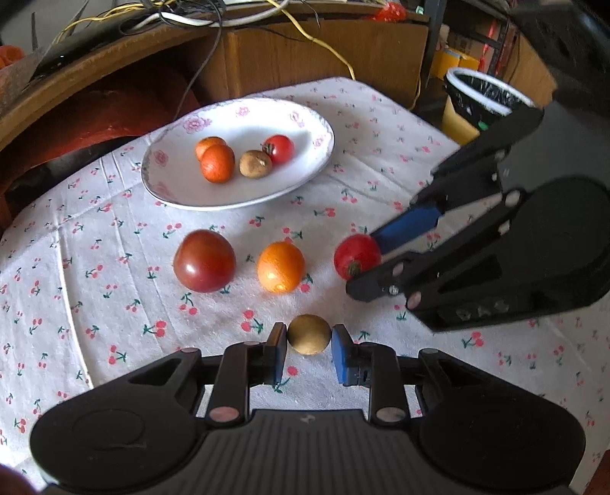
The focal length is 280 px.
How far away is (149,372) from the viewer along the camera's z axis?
0.07 m

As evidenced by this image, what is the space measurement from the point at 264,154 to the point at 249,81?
180 millimetres

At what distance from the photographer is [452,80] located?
455 millimetres

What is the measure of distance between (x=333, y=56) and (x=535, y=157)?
390 mm

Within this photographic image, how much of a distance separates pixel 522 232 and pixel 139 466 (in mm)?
122

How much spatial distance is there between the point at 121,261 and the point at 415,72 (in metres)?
0.64

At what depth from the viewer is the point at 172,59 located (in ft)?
1.34

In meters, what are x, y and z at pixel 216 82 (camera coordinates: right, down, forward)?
(-0.140, -0.283, 0.362)

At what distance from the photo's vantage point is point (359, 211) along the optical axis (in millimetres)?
234

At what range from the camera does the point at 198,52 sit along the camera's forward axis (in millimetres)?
353

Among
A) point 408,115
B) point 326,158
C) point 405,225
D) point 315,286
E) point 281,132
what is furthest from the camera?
point 408,115

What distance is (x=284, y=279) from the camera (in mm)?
177

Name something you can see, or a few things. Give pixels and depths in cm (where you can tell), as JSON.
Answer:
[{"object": "plate", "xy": [324, 160], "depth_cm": 22.2}, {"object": "lined bin", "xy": [484, 95]}]

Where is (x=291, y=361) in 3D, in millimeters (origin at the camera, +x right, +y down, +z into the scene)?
(-9, 59, 166)

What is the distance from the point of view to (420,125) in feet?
1.04

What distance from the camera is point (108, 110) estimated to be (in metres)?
0.27

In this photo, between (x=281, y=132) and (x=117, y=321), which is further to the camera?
(x=281, y=132)

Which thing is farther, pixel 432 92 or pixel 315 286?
pixel 432 92
